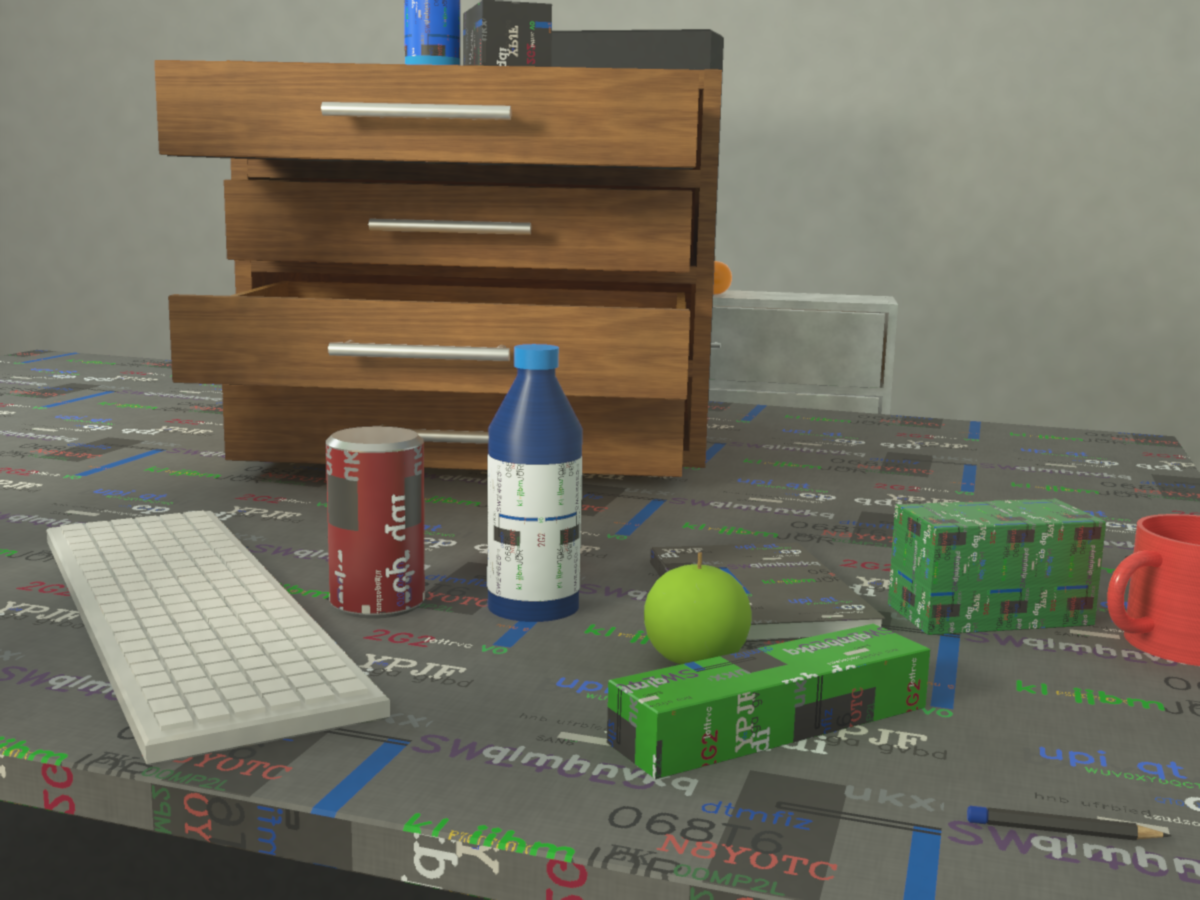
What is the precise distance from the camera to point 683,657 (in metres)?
0.771

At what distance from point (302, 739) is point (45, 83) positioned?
3584 millimetres

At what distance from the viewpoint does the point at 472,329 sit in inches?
42.10

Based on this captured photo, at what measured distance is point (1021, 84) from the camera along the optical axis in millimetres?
3274

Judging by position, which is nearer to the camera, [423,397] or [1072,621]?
[1072,621]

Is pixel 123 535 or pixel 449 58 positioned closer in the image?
pixel 123 535

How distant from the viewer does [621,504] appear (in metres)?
1.177

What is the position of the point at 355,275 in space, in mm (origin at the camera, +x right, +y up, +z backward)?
(-312, 223, -1615)

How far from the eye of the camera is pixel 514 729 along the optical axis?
0.698m

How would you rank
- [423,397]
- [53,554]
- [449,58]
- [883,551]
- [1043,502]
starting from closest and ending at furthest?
[1043,502]
[53,554]
[883,551]
[423,397]
[449,58]

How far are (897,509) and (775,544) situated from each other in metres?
0.141

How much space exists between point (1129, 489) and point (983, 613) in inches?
19.94

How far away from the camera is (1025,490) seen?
1267 millimetres

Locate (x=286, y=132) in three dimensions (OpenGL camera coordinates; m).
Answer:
(-0.258, 0.261, -1.039)

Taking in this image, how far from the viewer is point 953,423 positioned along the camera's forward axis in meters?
1.607

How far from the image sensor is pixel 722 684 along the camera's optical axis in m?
0.671

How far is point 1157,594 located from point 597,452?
1.767 feet

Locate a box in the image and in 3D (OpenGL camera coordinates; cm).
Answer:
(764, 698), at (8.7, -13.2, -67.1)
